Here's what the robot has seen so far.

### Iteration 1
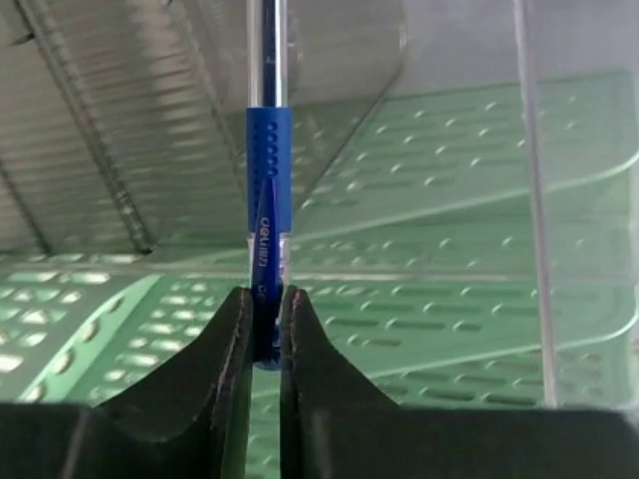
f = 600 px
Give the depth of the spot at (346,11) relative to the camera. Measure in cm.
Approx. 31.6 cm
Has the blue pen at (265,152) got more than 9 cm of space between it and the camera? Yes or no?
Yes
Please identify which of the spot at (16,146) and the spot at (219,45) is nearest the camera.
The spot at (219,45)

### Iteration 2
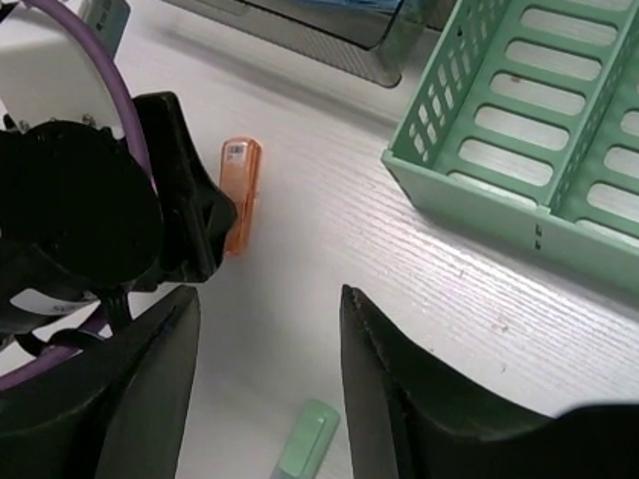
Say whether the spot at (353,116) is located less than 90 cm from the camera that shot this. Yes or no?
Yes

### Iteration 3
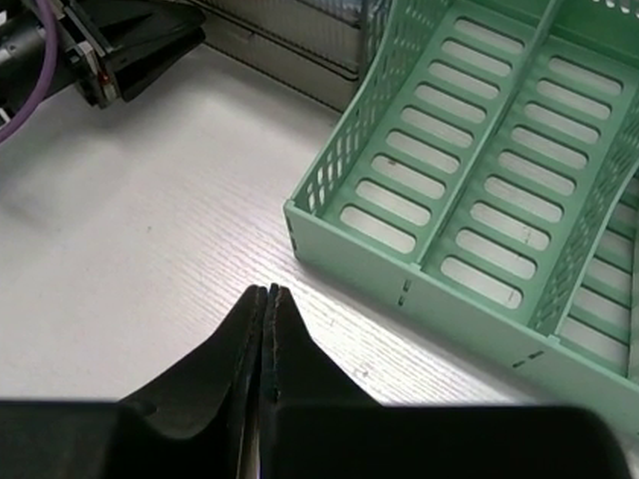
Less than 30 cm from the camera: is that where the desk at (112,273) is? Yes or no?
No

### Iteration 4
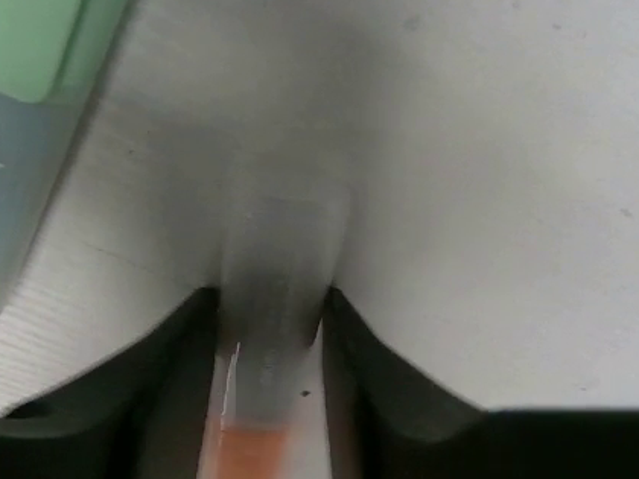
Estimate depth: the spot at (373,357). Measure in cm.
Approx. 10.0 cm
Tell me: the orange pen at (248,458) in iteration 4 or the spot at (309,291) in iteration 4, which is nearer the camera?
The spot at (309,291) in iteration 4

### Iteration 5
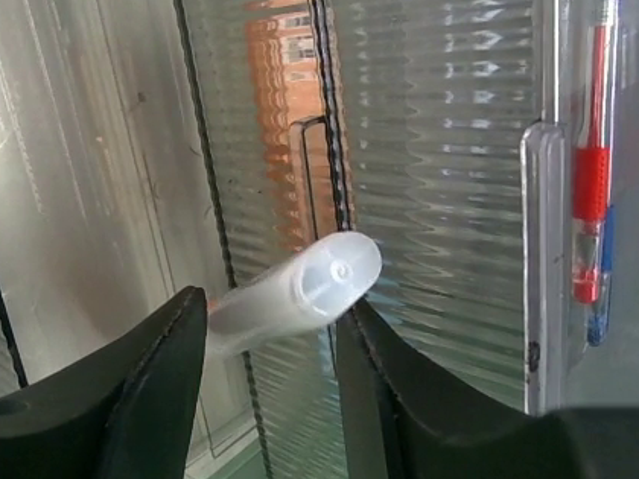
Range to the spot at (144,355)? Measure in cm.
Approx. 9.7 cm
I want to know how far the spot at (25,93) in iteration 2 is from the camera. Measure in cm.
Approx. 25.4 cm
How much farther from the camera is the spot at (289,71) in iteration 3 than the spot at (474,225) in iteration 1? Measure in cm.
22.7 cm
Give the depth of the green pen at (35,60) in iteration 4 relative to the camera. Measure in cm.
Approx. 8.9 cm
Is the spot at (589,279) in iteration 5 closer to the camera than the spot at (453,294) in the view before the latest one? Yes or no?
No
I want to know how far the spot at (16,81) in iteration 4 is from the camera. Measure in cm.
Approx. 9.1 cm
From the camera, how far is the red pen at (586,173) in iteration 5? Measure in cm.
Approx. 23.7 cm
